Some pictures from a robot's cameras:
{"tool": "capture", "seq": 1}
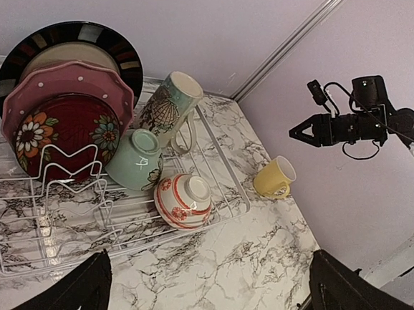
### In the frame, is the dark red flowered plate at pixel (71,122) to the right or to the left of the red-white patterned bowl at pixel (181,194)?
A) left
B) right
A) left

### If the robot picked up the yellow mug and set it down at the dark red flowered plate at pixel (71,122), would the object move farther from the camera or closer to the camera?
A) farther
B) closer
B) closer

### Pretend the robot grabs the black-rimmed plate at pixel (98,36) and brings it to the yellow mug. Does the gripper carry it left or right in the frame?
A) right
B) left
A) right

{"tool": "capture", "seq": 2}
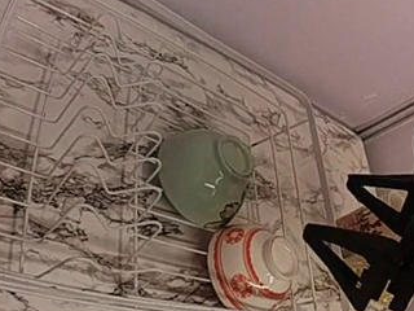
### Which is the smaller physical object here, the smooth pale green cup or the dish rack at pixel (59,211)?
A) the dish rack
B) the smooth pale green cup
B) the smooth pale green cup

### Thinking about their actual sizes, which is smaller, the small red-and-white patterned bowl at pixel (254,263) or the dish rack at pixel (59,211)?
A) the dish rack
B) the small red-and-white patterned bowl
B) the small red-and-white patterned bowl

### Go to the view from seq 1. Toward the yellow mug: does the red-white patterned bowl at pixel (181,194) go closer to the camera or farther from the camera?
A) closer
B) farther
B) farther

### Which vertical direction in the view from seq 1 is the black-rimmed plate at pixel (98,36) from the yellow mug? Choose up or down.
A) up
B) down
A) up

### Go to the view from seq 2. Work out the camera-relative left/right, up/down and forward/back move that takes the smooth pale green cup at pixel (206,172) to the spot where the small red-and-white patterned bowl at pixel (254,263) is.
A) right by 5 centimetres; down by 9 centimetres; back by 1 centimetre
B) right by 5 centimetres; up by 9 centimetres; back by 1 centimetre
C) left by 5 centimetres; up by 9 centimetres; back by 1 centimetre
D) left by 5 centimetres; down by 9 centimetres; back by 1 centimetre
A) right by 5 centimetres; down by 9 centimetres; back by 1 centimetre

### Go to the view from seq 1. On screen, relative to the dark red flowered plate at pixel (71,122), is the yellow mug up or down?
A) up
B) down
B) down

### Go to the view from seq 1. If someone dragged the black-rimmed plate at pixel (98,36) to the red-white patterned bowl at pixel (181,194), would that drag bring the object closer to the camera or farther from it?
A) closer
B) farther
B) farther

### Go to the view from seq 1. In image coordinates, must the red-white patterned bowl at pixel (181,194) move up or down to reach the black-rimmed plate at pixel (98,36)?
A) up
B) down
A) up

